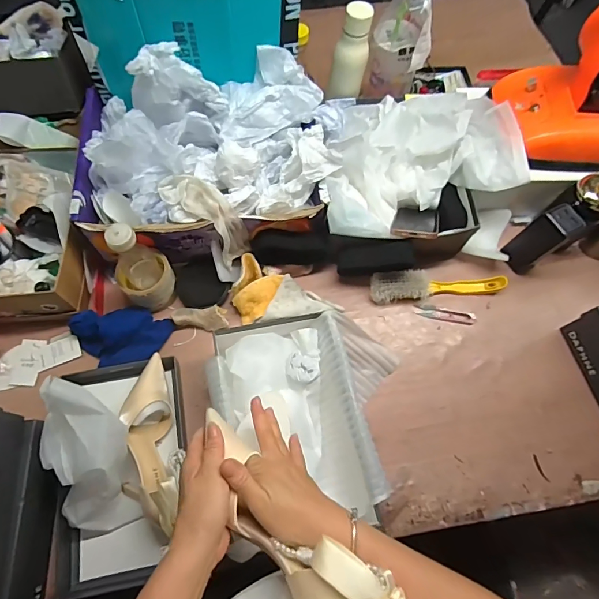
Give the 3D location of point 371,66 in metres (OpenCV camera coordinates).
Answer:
(0.136, -0.447, 0.787)

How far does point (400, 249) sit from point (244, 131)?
32.8 cm

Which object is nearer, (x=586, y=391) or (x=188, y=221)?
(x=188, y=221)

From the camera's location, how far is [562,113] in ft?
2.21

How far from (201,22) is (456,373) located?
2.268 feet

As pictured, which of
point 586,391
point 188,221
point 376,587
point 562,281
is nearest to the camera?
point 376,587

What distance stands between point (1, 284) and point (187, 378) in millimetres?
331

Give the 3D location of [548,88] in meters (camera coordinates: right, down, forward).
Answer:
(0.411, -0.350, 0.706)

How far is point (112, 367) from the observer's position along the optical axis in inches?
24.91

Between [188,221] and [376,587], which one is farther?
[188,221]

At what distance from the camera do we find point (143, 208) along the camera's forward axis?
0.64 metres

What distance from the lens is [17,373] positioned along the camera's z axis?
2.085 ft

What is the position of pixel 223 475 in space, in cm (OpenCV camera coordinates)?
(-7.3, 16.8, 37.6)

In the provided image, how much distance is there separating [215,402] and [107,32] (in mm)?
601

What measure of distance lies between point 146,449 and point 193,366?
156 millimetres

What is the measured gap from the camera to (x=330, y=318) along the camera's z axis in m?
0.61

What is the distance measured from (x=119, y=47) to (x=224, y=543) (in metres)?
0.73

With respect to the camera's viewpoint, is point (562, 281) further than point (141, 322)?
Yes

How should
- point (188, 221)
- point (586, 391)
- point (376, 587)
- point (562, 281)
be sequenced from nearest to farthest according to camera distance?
1. point (376, 587)
2. point (188, 221)
3. point (586, 391)
4. point (562, 281)

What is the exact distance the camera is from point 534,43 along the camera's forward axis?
1.01 metres

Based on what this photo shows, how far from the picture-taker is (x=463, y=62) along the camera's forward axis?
3.419 ft

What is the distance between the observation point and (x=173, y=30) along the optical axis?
61.5 cm

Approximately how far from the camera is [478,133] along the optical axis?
728mm
